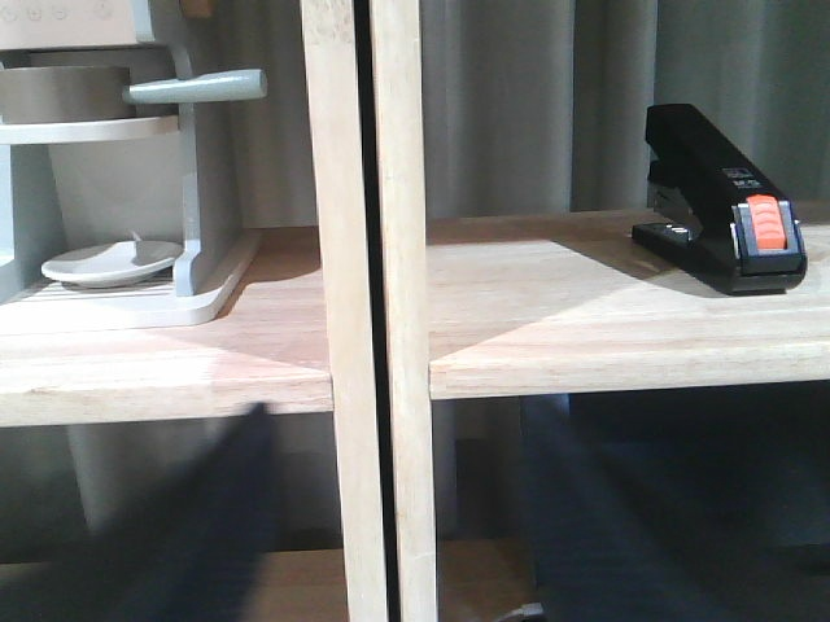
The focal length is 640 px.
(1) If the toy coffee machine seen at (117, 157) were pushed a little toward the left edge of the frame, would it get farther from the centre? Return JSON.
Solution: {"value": "yes"}
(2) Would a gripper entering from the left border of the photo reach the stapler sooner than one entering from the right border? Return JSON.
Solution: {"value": "no"}
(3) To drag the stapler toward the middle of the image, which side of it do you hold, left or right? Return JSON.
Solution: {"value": "left"}
